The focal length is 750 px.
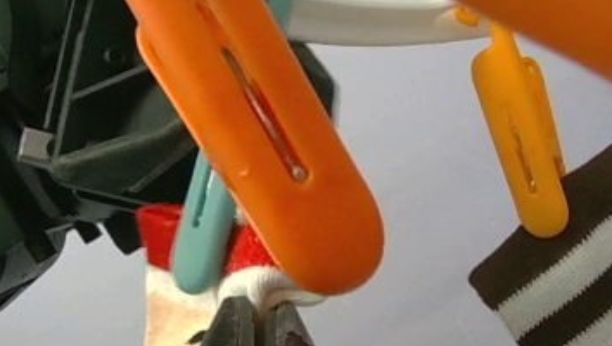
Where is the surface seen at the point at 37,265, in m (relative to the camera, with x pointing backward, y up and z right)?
(-0.329, -0.042, -0.122)

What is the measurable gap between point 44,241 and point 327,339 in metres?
0.40

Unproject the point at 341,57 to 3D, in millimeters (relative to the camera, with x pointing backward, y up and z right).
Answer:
(-679, 101, 30)

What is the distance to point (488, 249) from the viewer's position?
0.68 metres

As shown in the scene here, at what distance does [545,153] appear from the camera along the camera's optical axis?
215mm

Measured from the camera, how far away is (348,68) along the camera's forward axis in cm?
68.0

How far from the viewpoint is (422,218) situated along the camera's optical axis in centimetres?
67.6

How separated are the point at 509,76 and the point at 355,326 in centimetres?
49.1

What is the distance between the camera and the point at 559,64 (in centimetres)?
68.0

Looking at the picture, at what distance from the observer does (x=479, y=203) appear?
0.68 meters

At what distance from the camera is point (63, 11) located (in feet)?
1.02

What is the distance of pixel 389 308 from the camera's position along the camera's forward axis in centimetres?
67.4

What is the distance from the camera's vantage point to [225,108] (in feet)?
0.36

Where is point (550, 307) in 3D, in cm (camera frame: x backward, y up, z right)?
(-22.7, -4.1, 7.3)
